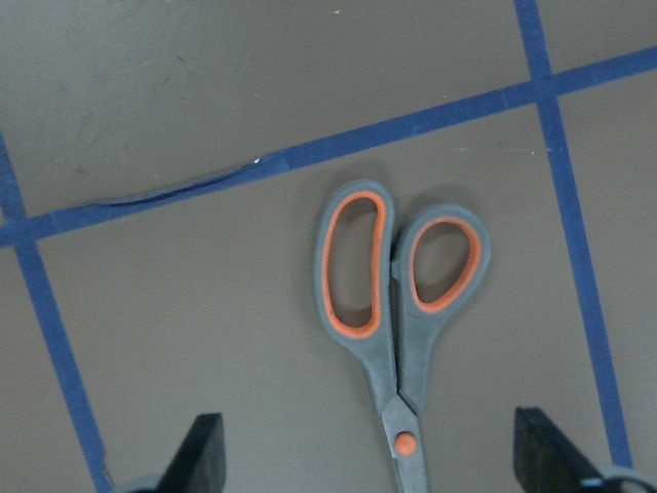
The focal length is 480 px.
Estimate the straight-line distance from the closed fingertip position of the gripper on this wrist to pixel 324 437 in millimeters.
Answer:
68

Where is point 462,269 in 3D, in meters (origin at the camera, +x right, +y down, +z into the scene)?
(0.060, 0.010, 0.216)

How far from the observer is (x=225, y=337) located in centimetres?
21.3

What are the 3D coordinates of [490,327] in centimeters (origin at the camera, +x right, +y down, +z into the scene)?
(7.4, 3.6, 22.0)

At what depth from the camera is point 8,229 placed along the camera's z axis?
20.3 centimetres

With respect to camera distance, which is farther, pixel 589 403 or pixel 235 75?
pixel 589 403

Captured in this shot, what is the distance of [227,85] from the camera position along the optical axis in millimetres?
203

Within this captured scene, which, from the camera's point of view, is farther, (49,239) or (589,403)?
(589,403)

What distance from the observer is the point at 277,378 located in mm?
216

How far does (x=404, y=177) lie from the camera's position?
211mm

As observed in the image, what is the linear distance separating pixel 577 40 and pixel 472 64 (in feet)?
0.159

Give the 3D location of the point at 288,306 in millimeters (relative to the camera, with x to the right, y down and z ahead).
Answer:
(-18, 26, 213)

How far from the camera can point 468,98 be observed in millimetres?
209

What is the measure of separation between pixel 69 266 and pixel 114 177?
44 mm

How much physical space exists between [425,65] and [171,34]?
0.357 ft

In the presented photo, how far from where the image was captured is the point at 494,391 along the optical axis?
222mm

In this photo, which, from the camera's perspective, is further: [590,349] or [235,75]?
[590,349]

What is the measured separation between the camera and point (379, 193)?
209mm

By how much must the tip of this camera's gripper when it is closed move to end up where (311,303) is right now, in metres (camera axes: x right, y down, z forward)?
(-0.020, -0.033, 0.053)

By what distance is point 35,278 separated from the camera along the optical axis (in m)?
0.206

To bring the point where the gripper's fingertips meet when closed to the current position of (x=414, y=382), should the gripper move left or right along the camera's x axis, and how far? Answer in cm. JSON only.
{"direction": "right", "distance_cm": 2.5}

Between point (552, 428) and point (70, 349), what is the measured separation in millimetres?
193

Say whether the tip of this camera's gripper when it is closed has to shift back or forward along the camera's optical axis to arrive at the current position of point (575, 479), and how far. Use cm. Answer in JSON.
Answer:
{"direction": "back", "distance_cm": 5.0}

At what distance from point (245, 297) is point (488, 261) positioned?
0.110m

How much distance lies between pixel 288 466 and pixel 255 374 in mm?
47
